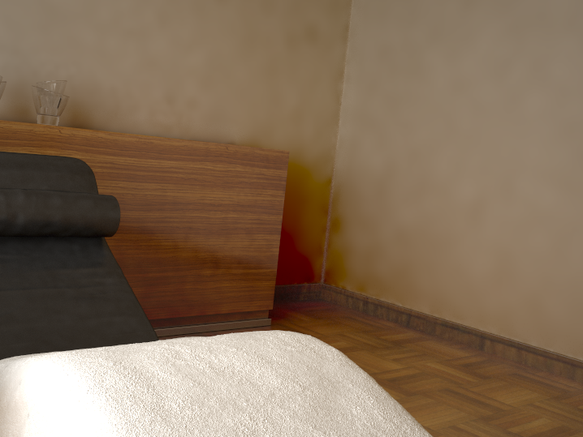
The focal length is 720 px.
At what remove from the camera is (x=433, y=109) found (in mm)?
3939

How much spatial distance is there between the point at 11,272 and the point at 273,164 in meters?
1.81

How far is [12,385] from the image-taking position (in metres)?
1.26

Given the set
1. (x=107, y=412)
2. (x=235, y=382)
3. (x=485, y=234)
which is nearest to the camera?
(x=107, y=412)

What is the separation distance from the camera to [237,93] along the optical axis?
389 cm

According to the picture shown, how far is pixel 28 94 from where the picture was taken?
3117 mm

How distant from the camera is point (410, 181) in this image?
405 cm

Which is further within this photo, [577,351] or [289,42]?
[289,42]

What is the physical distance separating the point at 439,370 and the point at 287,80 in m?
1.83

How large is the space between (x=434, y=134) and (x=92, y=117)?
182cm

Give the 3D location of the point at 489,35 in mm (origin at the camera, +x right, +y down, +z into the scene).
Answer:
(1021, -948, 3684)

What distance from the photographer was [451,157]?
385 centimetres

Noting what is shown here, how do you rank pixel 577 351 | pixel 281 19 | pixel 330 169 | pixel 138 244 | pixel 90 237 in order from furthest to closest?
pixel 330 169 → pixel 281 19 → pixel 577 351 → pixel 138 244 → pixel 90 237

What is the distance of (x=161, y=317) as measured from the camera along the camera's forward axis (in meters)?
3.24

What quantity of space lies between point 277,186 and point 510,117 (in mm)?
1214

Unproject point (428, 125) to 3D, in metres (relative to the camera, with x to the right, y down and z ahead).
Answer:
(0.75, -0.52, 3.96)

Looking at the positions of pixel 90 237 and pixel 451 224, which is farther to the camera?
pixel 451 224

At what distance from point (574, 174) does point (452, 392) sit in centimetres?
118

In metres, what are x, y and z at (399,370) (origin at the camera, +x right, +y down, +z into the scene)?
(0.47, 0.65, 3.19)

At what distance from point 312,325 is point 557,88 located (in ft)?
5.56

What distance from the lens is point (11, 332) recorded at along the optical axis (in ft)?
5.78

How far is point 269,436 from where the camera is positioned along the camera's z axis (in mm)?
1152

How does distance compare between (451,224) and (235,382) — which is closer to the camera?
(235,382)
